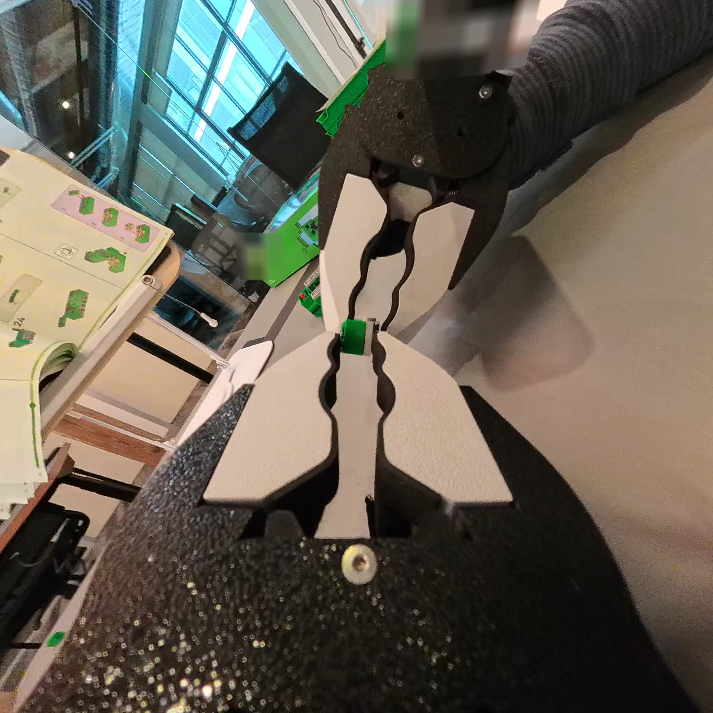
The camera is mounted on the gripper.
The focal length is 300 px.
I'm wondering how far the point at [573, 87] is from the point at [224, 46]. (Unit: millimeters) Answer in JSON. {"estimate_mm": 5678}
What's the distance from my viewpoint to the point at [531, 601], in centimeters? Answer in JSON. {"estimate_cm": 4.6}
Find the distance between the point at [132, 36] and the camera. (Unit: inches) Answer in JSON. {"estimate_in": 139.3}
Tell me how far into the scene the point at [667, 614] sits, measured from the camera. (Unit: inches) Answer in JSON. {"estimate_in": 3.3}
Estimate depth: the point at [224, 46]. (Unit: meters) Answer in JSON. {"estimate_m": 3.900}
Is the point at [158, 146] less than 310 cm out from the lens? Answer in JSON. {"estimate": false}
